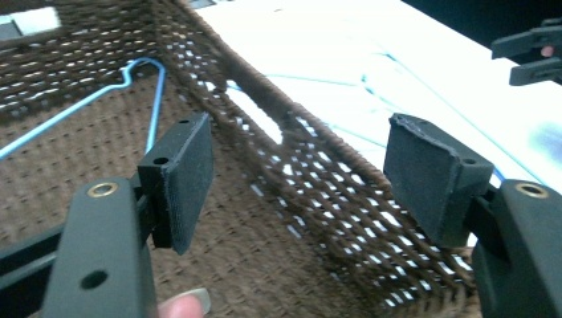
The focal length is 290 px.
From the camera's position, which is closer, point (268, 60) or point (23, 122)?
point (23, 122)

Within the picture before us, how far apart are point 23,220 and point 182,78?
19.1 cm

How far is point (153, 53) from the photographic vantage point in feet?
1.144

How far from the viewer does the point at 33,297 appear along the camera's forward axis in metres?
0.063

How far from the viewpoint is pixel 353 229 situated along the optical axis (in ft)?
0.643

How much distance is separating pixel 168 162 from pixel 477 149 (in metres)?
0.404

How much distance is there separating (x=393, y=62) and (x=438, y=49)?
4.65 inches

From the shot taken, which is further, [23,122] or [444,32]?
[444,32]

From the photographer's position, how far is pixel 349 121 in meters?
0.361

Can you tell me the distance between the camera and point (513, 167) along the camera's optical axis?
355 mm

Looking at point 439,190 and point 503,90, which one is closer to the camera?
point 439,190

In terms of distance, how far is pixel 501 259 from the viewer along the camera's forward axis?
2.71 inches

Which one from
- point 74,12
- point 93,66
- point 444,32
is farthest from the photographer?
point 444,32

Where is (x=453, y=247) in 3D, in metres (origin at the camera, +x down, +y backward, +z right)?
(0.026, -0.086, 0.052)

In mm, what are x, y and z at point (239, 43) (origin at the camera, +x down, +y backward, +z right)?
(-173, -427, -62)

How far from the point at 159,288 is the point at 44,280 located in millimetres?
169

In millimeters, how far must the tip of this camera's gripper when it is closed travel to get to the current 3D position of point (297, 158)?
108

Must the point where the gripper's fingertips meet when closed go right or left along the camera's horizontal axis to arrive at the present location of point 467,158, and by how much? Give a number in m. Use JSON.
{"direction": "right", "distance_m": 0.046}

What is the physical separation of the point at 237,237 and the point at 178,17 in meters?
0.211

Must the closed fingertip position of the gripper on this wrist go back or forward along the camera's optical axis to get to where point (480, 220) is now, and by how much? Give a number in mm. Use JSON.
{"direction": "back", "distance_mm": 32}

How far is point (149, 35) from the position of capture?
0.333 m

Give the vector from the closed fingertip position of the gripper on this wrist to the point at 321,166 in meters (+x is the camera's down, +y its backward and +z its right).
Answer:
(0.010, -0.093, 0.023)

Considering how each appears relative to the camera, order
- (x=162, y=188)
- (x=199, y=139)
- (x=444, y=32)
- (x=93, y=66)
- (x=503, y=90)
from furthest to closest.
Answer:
(x=444, y=32) → (x=503, y=90) → (x=93, y=66) → (x=199, y=139) → (x=162, y=188)

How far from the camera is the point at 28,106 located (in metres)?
0.293

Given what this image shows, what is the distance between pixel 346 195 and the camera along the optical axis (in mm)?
191

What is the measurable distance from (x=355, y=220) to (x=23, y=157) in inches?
11.65

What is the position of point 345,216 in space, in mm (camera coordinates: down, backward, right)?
(39, -197, 44)
